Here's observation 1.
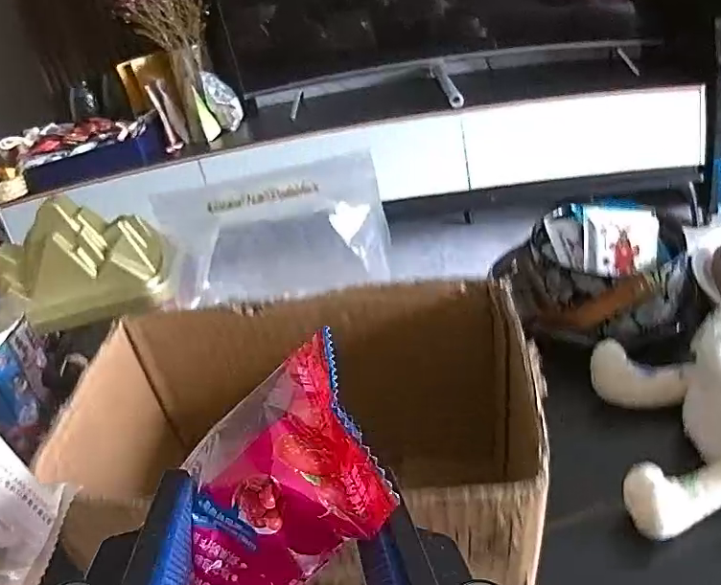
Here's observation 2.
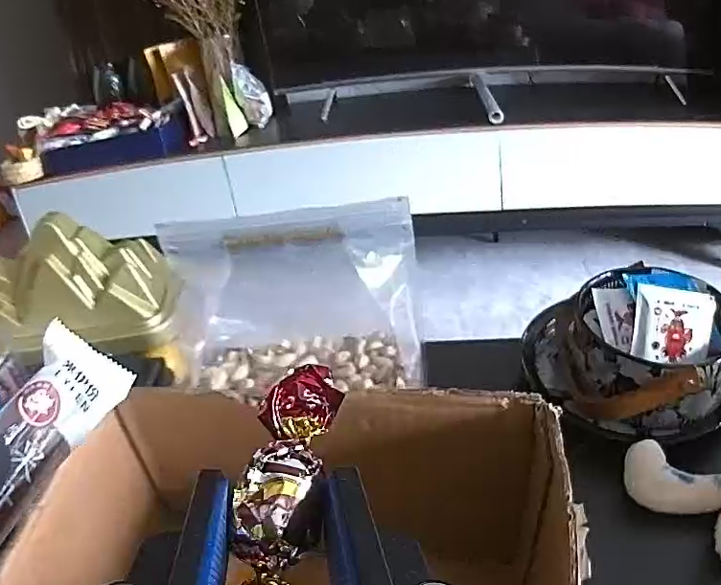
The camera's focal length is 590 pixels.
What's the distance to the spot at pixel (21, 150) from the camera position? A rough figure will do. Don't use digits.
One hundred thirty-nine centimetres.
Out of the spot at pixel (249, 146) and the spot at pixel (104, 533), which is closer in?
The spot at pixel (104, 533).
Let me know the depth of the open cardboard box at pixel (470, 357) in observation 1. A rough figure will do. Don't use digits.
Thirty-four centimetres.
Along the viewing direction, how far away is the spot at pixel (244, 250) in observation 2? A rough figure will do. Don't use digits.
Forty-five centimetres.
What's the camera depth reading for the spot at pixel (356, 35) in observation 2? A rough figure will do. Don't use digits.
One hundred forty-five centimetres.
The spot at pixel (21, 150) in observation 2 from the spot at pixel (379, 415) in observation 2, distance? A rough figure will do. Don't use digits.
One hundred fifty-two centimetres.
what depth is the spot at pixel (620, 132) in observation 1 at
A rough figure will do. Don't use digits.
One hundred thirty-two centimetres.
